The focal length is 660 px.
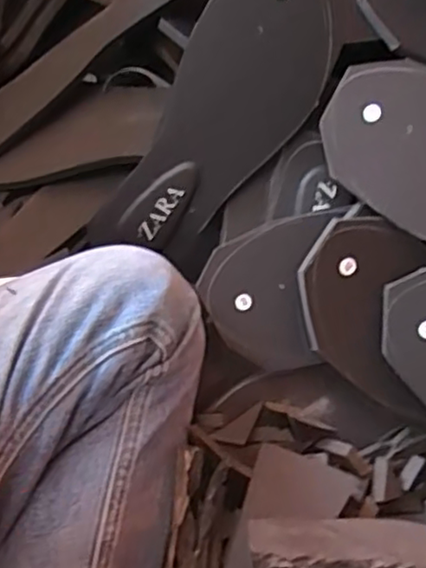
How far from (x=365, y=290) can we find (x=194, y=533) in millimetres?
190

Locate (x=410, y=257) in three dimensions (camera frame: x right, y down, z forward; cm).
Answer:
(12.8, -1.8, 44.0)

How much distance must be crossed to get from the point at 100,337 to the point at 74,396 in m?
0.037

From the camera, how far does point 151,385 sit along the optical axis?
0.408 metres

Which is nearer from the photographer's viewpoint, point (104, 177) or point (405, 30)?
point (405, 30)

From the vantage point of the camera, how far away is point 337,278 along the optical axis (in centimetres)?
44.4

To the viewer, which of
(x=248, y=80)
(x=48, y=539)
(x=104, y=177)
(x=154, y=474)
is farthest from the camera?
(x=104, y=177)

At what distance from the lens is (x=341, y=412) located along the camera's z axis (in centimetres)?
47.6

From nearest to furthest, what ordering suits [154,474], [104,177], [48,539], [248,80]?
[48,539], [154,474], [248,80], [104,177]

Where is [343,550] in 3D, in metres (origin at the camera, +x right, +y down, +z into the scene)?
(0.075, 0.155, 0.407)

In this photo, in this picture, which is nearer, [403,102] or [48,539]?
[48,539]

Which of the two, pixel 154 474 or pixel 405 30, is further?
pixel 405 30

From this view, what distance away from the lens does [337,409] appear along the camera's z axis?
476 mm

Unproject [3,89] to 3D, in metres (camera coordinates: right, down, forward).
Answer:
(-0.185, -0.171, 0.556)

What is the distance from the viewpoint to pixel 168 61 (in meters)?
0.551

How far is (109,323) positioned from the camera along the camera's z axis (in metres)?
0.386

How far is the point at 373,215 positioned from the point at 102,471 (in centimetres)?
23.9

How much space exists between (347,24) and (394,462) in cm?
30.5

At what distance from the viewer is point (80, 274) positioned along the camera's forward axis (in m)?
0.405

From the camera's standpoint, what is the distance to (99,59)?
53.7 cm

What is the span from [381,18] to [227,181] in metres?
0.166

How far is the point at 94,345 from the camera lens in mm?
382

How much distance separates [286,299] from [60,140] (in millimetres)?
240
